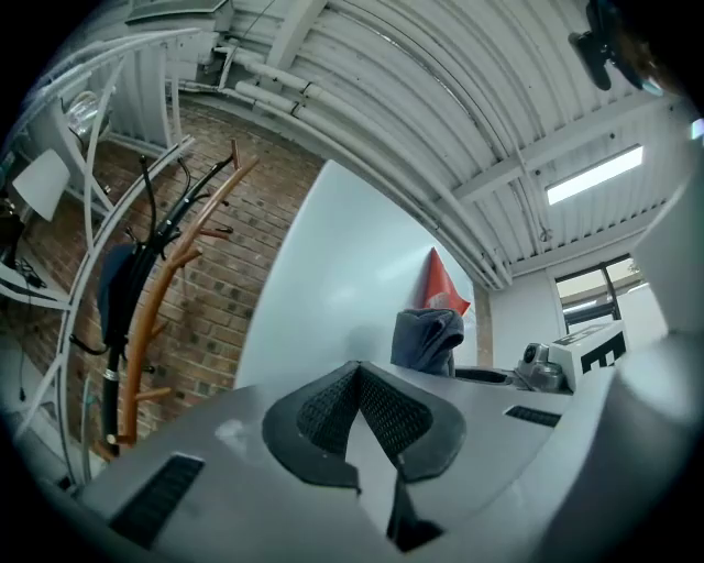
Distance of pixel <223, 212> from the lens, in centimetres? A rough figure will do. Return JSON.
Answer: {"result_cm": 65}
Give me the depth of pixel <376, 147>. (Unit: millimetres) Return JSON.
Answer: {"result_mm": 1233}
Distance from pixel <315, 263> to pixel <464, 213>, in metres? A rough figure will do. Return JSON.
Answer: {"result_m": 1.61}
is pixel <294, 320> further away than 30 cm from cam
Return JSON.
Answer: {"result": false}
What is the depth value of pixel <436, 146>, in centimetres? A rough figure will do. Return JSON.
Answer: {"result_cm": 113}
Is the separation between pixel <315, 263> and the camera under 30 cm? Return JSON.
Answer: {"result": true}
